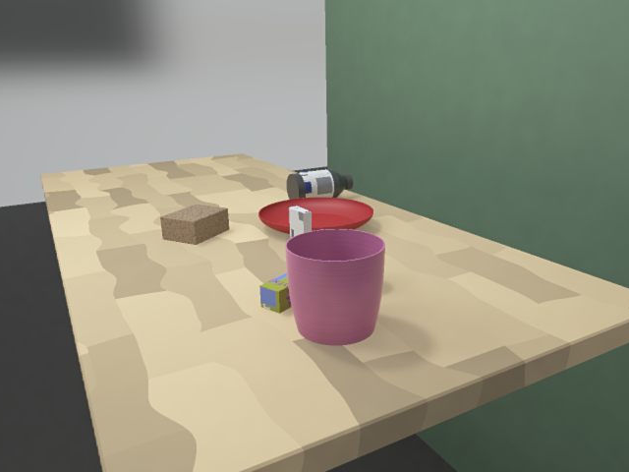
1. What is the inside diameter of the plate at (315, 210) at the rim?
0.191 metres
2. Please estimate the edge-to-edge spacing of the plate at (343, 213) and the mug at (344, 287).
0.183 metres
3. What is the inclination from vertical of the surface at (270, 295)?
1 deg
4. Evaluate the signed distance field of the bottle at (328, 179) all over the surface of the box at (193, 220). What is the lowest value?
0.178 metres
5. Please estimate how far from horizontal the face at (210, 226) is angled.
90 deg
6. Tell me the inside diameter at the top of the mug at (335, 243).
0.096 metres
